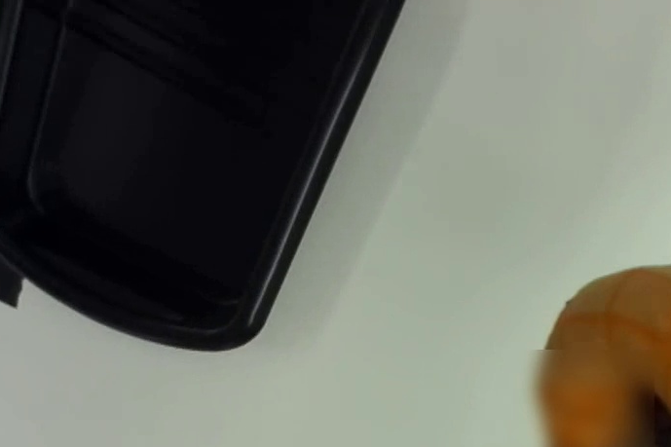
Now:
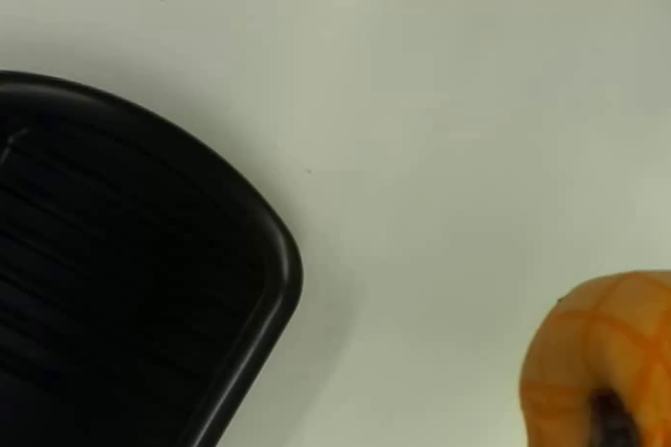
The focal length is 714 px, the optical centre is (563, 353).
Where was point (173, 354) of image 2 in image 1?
[294, 58]
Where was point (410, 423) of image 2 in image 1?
[520, 134]
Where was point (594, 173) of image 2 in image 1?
out of view
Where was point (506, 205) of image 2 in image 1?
out of view
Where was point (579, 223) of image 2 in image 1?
out of view
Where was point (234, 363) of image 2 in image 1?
[350, 65]
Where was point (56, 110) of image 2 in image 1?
out of view
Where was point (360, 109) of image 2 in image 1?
out of view
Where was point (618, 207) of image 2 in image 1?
out of view
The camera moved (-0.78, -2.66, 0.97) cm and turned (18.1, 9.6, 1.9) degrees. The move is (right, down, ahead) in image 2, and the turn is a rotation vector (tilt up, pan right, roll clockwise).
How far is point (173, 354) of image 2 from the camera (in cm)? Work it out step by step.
In image 1: (294, 58)
Lens distortion: small
Corrected for the turn = (294, 58) rotated by (-18.1, -9.6, -1.9) degrees = (167, 297)
Shift in y = 297 - 354 = -57 px
Pixels from centre = 297 - 353 = -56 px
Depth = (focal length * move down - pixels from centre * move ahead) / shift = (714 * (-2.66) - (-56) * 0.97) / (-57) = (-1899.24 - (-54.32)) / (-57) = -1844.92 / (-57) = 32.4 cm
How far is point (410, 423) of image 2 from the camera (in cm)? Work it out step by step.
In image 1: (520, 134)
Lens distortion: small
Corrected for the turn = (520, 134) rotated by (-18.1, -9.6, -1.9) degrees = (398, 368)
Shift in y = 368 - 423 = -55 px
Pixels from centre = 368 - 353 = 15 px
Depth = (focal length * move down - pixels from centre * move ahead) / shift = (714 * (-2.66) - 15 * 0.97) / (-55) = (-1899.24 - 14.55) / (-55) = -1913.79 / (-55) = 34.8 cm
